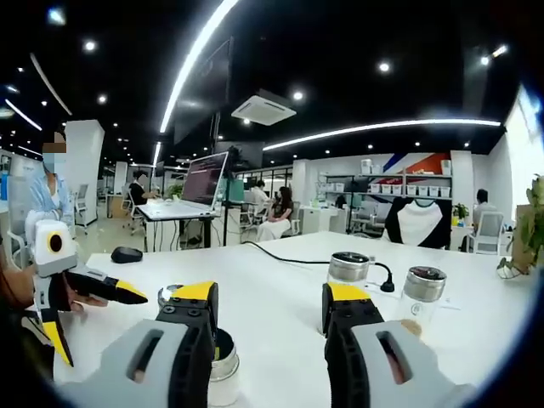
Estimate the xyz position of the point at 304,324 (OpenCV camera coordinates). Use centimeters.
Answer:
(4.7, 16.7, 20.8)

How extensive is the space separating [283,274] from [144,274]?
322 millimetres

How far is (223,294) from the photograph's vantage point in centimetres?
28.5

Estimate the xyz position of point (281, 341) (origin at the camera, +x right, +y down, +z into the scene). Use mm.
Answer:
(13, 165, 172)

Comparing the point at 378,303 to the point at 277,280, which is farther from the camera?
the point at 277,280

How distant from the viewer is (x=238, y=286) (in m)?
0.325

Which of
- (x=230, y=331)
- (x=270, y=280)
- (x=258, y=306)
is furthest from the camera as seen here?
(x=270, y=280)

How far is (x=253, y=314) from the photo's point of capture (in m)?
0.231

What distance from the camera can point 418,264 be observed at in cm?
38.2

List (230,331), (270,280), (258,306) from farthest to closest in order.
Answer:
(270,280)
(258,306)
(230,331)

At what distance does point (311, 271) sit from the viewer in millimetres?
419

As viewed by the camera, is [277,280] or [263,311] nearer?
[263,311]

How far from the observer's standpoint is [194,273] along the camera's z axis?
0.364 meters

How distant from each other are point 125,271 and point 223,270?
0.242m

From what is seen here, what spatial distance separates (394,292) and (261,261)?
35.8cm

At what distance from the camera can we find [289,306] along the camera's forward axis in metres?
0.259

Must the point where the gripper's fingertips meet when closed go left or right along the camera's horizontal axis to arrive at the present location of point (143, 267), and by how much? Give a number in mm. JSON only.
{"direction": "left", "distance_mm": 318}

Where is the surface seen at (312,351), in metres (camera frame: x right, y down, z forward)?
(0.047, 0.167, 0.150)

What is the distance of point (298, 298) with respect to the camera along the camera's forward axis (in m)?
0.286

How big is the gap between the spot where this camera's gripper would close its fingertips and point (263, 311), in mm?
159

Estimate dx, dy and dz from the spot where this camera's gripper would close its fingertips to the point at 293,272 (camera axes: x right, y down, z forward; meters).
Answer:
(0.044, 0.109, 0.286)

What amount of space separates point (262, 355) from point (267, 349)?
0.012m

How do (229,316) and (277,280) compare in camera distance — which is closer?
(229,316)

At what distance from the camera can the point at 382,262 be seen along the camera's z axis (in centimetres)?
45.5

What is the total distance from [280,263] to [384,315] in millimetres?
317

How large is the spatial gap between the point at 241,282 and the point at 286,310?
132 mm
